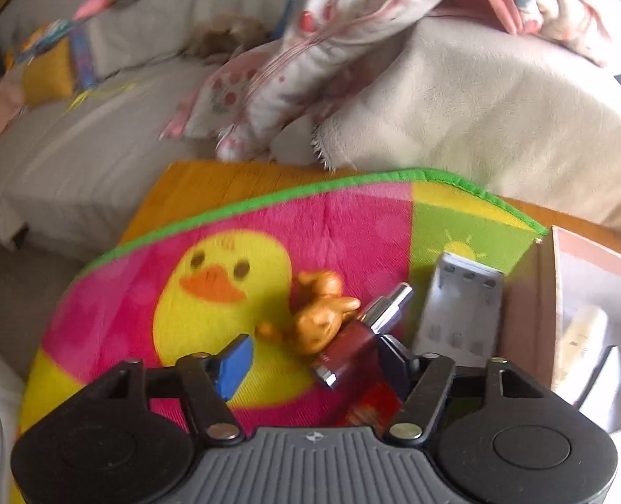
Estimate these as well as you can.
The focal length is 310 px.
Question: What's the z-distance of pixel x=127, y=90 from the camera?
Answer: ~24.4 in

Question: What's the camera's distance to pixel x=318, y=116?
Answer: ~11.5 in

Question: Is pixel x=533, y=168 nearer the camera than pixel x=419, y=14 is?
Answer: no

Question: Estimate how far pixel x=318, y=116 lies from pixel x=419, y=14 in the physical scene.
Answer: ~5.7 in

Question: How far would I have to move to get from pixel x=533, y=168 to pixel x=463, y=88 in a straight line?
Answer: ~3.8 in

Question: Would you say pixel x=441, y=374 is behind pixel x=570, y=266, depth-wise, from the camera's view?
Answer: no

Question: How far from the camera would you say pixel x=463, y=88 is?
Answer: ~7.2 in

